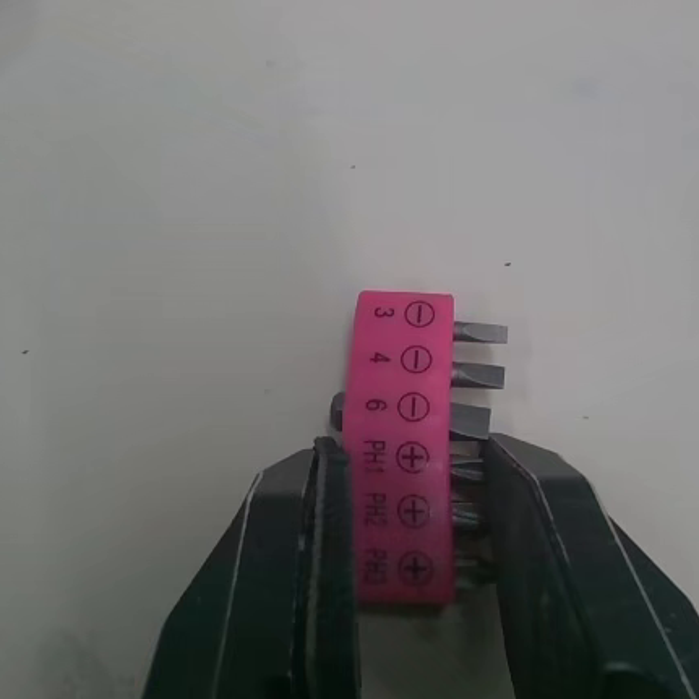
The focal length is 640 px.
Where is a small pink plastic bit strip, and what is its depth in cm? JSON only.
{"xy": [394, 422], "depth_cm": 9.5}
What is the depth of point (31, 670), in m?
0.09
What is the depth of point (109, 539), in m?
0.09
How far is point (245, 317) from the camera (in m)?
0.11
